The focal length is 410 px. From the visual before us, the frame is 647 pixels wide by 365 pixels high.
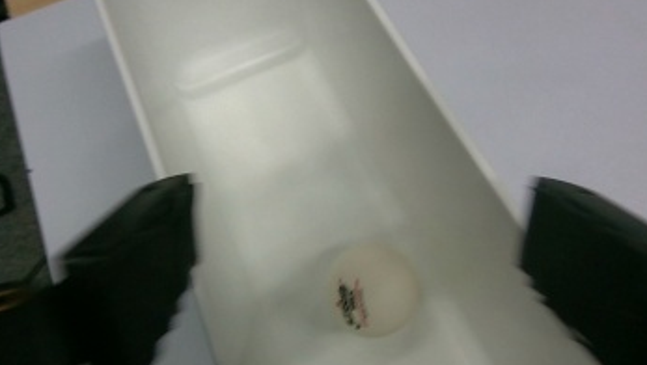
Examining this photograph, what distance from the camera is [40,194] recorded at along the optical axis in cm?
23.4

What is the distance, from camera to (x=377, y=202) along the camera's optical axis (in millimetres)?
220

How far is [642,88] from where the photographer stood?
0.796 ft

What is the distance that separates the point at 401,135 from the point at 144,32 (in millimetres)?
147

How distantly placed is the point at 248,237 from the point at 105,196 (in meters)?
0.09

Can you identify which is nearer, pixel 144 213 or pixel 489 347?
pixel 144 213

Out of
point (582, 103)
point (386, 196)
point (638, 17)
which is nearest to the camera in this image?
point (386, 196)

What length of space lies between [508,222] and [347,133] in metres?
0.13

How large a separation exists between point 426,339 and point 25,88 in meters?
0.29

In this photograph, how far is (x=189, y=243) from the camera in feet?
0.27

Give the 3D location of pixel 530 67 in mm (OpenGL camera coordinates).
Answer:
(129, 71, -251)

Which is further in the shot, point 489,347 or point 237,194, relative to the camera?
point 237,194

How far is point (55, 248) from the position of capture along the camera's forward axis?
0.726 feet

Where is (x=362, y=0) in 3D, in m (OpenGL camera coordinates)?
(0.015, 0.070, -0.156)

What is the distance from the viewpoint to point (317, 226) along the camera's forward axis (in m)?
0.22

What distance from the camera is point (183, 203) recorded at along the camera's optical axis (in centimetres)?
8.0

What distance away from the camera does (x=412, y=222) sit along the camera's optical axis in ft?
0.69

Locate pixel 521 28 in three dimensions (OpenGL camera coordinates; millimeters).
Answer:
(129, 100, -263)

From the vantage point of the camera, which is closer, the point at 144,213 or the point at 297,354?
the point at 144,213

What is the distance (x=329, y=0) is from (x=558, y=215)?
0.15 meters

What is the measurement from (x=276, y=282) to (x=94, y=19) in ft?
0.74

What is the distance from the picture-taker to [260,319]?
0.660ft

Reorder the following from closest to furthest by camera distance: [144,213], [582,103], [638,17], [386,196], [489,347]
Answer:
[144,213] → [489,347] → [386,196] → [582,103] → [638,17]
